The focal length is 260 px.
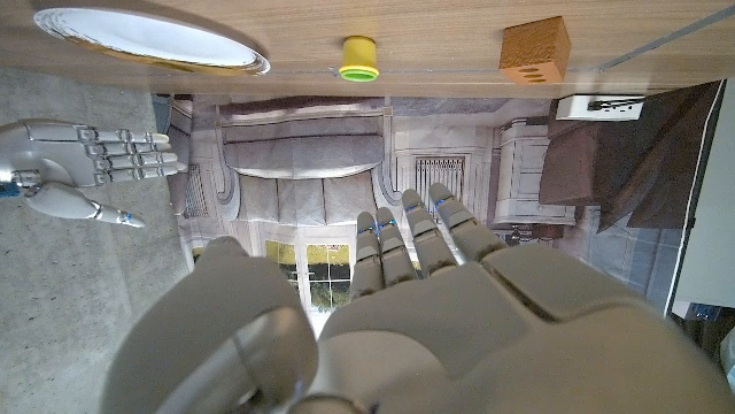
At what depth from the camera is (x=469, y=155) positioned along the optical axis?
0.725 meters

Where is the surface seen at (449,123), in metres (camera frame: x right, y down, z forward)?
(0.244, -0.234, 0.716)

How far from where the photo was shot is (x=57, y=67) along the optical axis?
553 millimetres

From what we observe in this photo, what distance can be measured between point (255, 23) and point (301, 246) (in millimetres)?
656

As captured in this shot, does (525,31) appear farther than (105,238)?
No

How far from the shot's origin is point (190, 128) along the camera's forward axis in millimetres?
921

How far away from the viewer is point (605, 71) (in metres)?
0.442

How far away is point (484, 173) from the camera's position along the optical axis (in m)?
0.742

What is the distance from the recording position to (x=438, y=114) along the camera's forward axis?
71.8 centimetres

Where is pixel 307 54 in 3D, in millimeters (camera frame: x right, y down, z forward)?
(-90, -238, 413)

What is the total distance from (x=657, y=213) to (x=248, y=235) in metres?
1.308

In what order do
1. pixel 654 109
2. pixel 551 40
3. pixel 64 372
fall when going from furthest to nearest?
pixel 64 372 → pixel 654 109 → pixel 551 40

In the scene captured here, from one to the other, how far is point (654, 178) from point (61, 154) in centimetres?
124.3

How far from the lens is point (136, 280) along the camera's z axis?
938 millimetres

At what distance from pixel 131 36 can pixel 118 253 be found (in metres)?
0.812

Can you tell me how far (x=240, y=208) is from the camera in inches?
37.45

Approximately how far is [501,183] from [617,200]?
341 millimetres

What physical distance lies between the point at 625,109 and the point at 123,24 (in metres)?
0.970

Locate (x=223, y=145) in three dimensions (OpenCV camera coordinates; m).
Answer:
(-0.497, -0.227, 0.912)

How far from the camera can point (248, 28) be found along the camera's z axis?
0.323 meters

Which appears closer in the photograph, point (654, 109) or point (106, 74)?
point (106, 74)

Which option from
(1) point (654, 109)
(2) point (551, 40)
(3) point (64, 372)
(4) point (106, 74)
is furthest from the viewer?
(3) point (64, 372)

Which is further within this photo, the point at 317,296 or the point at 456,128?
the point at 317,296
